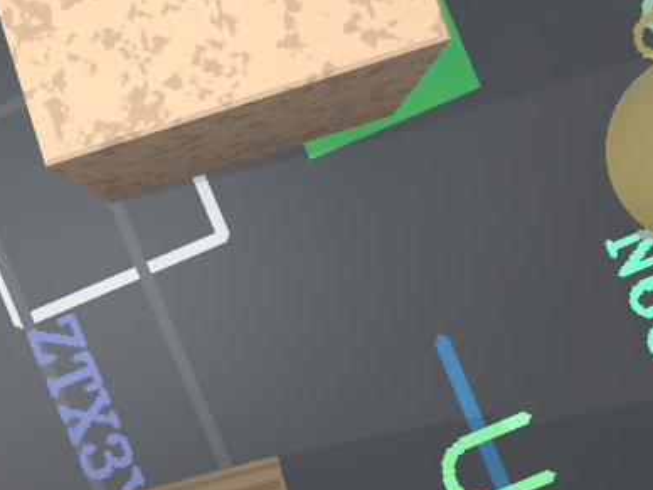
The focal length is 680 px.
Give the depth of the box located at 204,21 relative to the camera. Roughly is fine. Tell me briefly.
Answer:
The box located at 204,21 sits about 0.11 m away.
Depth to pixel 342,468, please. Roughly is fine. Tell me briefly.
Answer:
About 0.16 m.
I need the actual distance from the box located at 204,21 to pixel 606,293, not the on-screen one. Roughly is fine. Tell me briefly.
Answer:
Just about 0.11 m.
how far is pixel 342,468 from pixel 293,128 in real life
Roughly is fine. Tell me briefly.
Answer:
That's roughly 0.08 m.
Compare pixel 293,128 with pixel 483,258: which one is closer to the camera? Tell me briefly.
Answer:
Pixel 293,128 sits closer.
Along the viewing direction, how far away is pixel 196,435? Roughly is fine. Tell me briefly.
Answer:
I'd estimate 0.16 m.
